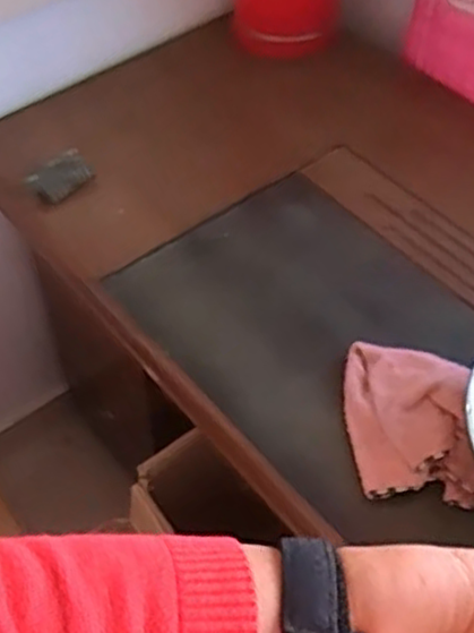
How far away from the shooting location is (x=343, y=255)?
90.9cm

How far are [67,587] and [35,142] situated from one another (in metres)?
0.92

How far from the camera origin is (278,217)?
931 millimetres

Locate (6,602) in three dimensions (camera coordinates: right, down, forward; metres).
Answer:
(-0.082, 0.101, 0.286)

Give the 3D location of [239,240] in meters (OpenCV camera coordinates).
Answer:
(0.002, -0.084, 0.913)

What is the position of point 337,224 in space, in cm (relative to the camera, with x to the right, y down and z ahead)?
(11.3, -10.4, 93.8)

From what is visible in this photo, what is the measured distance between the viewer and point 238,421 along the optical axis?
81.8 centimetres

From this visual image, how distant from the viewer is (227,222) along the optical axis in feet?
3.08

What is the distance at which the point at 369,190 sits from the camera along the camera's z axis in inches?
39.77

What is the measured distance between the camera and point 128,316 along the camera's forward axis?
884mm

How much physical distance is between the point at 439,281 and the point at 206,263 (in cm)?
26.2

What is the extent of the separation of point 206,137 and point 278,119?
0.09m

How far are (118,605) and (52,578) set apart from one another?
0.03m

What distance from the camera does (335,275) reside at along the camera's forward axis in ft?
2.90

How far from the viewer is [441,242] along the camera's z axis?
39.08 inches

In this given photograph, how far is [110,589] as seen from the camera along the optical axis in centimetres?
30.2
